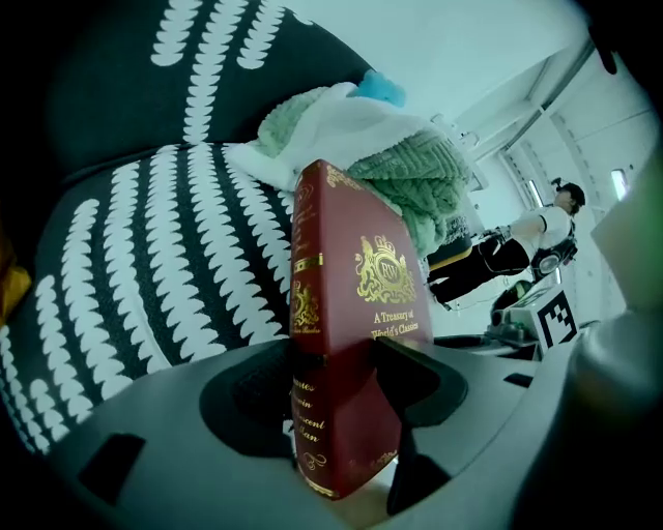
Q: Measure how much further back pixel (269, 317) is relative to pixel (303, 228).
A: Around 7.2 cm deeper.
Q: Checking: how far is pixel (422, 179) from my camera right now?
A: Maybe 24.6 cm.
Q: Would you say pixel (332, 317) or pixel (379, 259) is farther from the camera?
A: Pixel (379, 259) is the more distant one.
Q: Tell me the distance from the viewpoint to pixel (405, 181).
A: 25.9 cm.
Q: What's the z-distance of pixel (362, 229) from the camera?
A: Approximately 11.2 cm.
